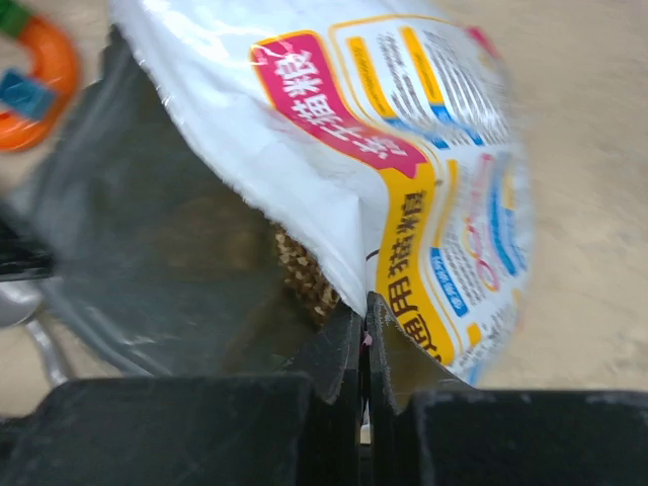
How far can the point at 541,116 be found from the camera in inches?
16.48

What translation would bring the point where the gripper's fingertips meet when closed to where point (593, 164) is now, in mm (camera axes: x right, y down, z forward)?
(262, -109, 274)

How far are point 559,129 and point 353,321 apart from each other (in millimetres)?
405

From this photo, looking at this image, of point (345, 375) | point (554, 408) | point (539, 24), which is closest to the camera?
point (554, 408)

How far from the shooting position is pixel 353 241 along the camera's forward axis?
0.12 metres

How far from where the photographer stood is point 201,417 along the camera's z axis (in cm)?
3.3

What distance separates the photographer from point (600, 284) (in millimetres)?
428

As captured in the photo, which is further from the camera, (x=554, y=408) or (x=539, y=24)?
(x=539, y=24)

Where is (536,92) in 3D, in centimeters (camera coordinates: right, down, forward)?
(21.1, -15.0, 41.7)

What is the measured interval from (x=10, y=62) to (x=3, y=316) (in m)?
0.22

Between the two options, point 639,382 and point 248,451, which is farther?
point 639,382

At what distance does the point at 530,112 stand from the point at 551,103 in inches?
0.95

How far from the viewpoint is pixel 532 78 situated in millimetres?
416

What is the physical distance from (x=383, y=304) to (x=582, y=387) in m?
0.43

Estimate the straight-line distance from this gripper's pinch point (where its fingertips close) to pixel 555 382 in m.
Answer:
0.39

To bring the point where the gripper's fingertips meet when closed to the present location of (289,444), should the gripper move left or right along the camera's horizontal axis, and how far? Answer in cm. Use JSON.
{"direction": "left", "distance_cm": 1.6}

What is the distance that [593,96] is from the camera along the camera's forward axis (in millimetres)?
417

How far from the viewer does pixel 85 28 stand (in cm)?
41.7

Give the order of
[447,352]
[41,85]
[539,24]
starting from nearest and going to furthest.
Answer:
[447,352], [41,85], [539,24]

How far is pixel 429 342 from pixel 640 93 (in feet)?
1.40

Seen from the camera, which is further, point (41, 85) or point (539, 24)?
point (539, 24)

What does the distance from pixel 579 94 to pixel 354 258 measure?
41.6 cm

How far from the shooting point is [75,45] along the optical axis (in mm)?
418

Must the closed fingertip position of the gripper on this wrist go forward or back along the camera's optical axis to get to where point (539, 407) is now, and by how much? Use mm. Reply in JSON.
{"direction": "back", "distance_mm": 116}

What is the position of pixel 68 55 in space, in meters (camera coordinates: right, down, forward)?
(-0.222, -0.164, 0.408)

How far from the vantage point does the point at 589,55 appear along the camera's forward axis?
1.360 ft

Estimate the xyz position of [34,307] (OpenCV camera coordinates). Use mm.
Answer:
(-247, 56, 401)
